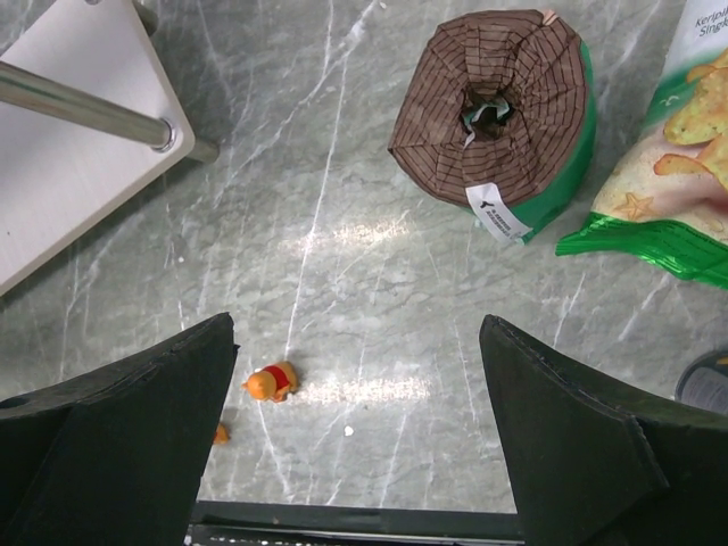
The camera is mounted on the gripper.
From the viewpoint of this photo, the green chip bag near 671,171 is twenty-six centimetres away.
The estimated distance from pixel 414,300 to the green chip bag near 671,171 is twenty-one centimetres.
From the camera, the brown-and-green cylinder near 495,114 is more distant than pixel 633,489 by twenty-two centimetres.
Of the pair pixel 532,485 and pixel 311,322, the one farther out is pixel 311,322.
The camera is separated from pixel 414,300 by thirty-nine centimetres.
Of pixel 24,71 and pixel 231,437, the one nearer the lens is pixel 24,71.
Relative to the camera, pixel 346,474 sits at a depth of forty-two centimetres.
